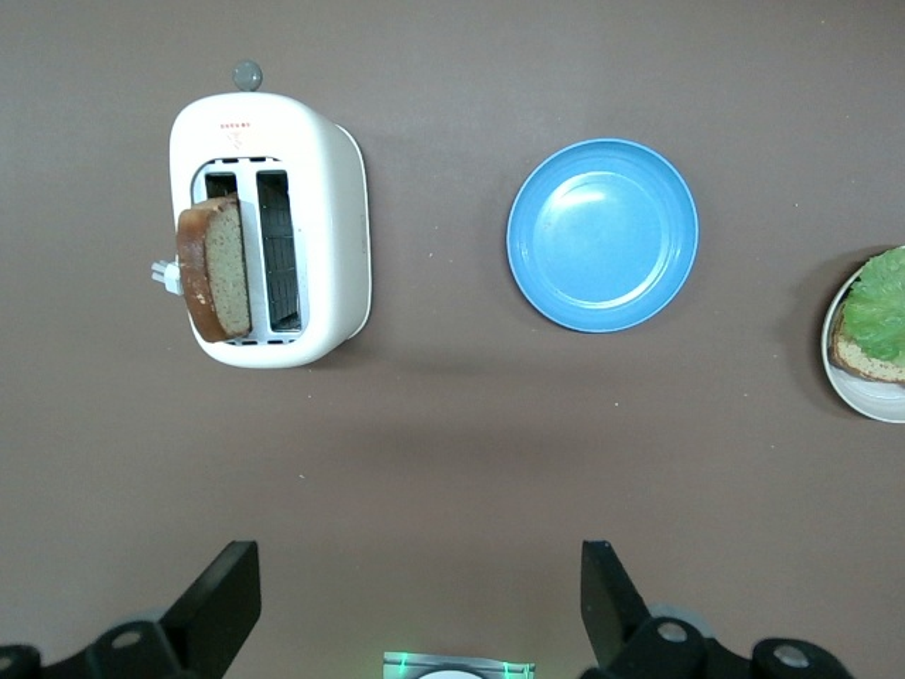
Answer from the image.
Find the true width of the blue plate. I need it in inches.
7.7in
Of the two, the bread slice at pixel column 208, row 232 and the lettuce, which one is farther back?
The lettuce
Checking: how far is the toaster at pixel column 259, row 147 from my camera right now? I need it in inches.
16.7in
